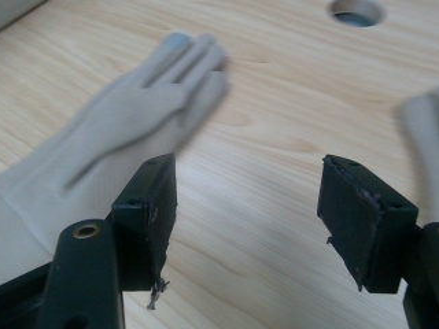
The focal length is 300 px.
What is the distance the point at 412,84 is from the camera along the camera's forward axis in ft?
0.743

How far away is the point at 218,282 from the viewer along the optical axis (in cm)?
15.8

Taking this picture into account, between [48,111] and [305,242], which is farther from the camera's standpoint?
[48,111]

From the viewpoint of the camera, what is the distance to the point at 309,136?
0.205 meters

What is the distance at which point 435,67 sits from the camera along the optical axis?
0.235m

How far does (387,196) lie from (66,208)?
0.578 feet

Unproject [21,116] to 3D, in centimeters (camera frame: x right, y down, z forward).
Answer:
(-15.1, -3.6, 22.6)

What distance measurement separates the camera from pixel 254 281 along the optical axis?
158 mm

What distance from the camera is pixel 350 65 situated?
240 mm

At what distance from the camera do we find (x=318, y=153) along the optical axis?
0.197 metres

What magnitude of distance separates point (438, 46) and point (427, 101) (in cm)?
8.5

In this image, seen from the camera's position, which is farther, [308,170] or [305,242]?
[308,170]

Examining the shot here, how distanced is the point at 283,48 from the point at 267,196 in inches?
5.53

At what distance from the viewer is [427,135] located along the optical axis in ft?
0.619

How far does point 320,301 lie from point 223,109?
13.9 centimetres

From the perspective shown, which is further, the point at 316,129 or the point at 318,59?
the point at 318,59

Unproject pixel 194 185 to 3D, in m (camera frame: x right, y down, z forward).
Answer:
(-0.016, 0.013, 0.189)

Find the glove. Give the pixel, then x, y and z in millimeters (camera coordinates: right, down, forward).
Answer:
(128, 122), at (-58, -27, 191)
